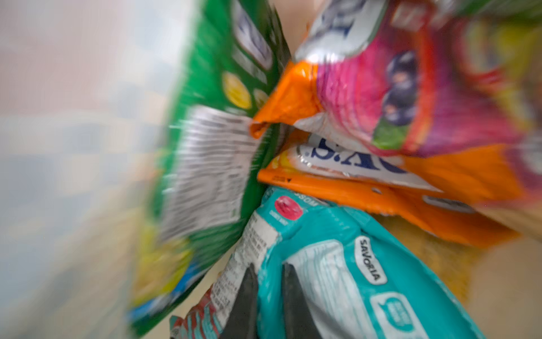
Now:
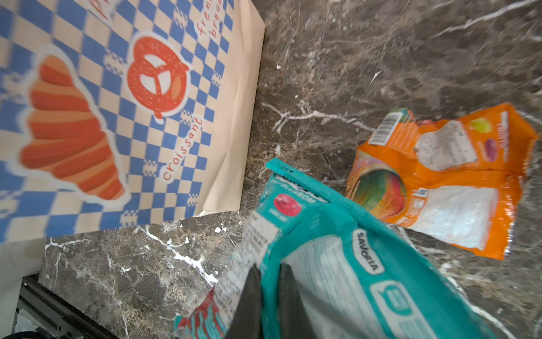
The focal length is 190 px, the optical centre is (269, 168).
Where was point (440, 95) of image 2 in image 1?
out of view
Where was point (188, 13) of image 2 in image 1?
out of view
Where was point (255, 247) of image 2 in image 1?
moved
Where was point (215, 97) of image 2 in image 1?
out of view
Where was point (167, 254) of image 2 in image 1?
out of view
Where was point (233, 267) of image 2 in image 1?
moved
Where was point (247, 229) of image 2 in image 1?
moved
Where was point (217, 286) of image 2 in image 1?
moved
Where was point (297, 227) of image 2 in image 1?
moved
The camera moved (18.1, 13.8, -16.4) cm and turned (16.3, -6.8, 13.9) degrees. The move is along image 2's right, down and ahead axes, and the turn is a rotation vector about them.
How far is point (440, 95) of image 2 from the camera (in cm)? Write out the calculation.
Match in image 1: out of view, so can't triangulate
Estimated depth ≈ 21.2 cm
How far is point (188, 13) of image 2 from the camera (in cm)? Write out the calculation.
Match in image 1: out of view, so can't triangulate
Estimated depth ≈ 15.7 cm
